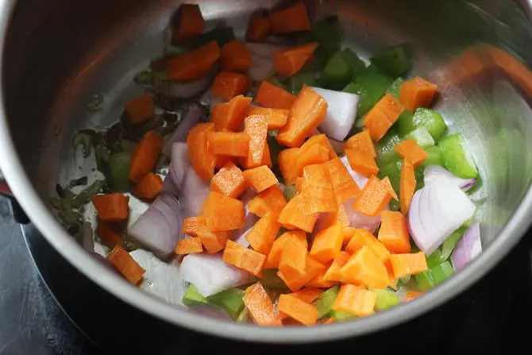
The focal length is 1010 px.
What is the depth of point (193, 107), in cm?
39.9
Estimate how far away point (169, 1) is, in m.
0.420
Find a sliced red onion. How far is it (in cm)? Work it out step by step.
Location: (437, 213)
Endpoints: (418, 245), (455, 185)
Apparent size = √((455 - 418)² + (245 - 185)²) = 70 px
Physical size ≈ 2.5 cm
Depth = focal length · physical size / apparent size = 1010 · 2.5 / 70 = 36.1 cm
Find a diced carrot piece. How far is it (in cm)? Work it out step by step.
Location: (302, 117)
Endpoints: (287, 145), (318, 94)
Apparent size = √((318 - 287)² + (145 - 94)²) = 60 px
Physical size ≈ 2.2 cm
Depth = focal length · physical size / apparent size = 1010 · 2.2 / 60 = 37.0 cm
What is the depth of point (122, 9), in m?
0.408
